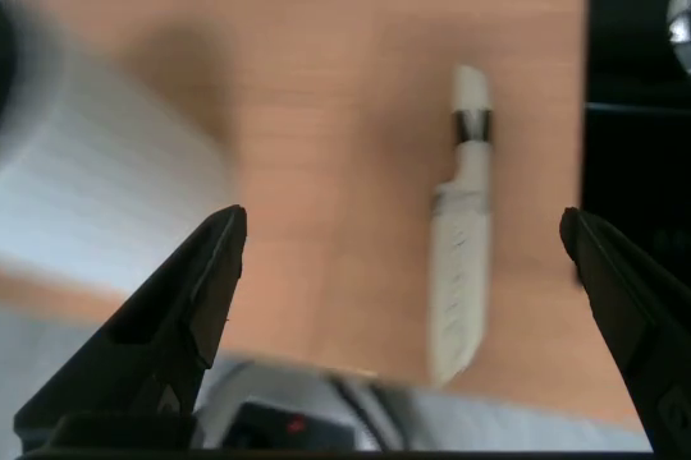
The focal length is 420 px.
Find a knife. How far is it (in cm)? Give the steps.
Pixel: (465, 256)
Edges: (456, 374), (466, 66)
Apparent size = sqrt((466 - 456)^2 + (374 - 66)^2) = 308 px
True size: about 26.2 cm
Distance from the camera = focal length * true size / apparent size = 420 * 26.2 / 308 = 35.7 cm
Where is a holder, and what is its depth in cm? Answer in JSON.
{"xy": [83, 166], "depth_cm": 23.2}
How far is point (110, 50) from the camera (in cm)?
48.9
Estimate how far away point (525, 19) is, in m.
0.398
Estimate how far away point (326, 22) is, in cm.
44.2
